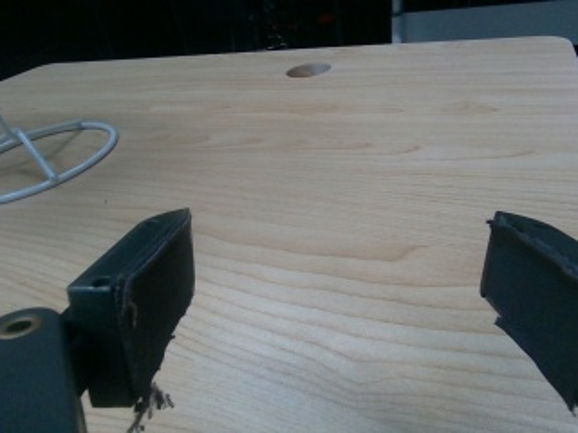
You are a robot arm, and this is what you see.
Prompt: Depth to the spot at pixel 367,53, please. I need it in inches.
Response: 17.5 in

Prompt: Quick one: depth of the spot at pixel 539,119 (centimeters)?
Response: 26.1 cm

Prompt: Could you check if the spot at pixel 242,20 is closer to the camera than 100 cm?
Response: no

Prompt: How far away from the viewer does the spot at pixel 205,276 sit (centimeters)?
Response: 19.3 cm

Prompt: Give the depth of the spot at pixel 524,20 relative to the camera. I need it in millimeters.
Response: 1344 mm

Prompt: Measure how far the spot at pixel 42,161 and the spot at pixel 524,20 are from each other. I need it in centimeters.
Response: 159.0 cm

